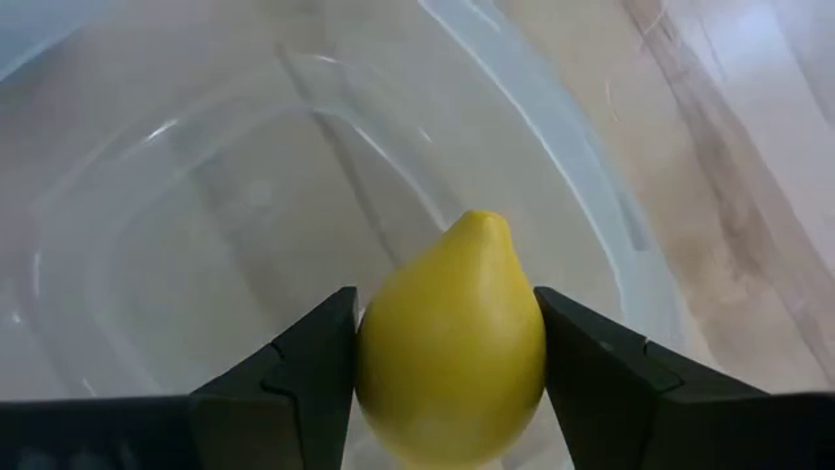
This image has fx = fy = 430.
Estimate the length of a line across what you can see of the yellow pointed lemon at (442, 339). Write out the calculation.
Real span ≈ 3.9 cm
Opposite edges: (359, 339), (544, 339)
Span in the image = 544 - 359 = 185 px
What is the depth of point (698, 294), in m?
0.15
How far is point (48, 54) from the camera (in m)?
0.12
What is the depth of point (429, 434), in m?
0.08
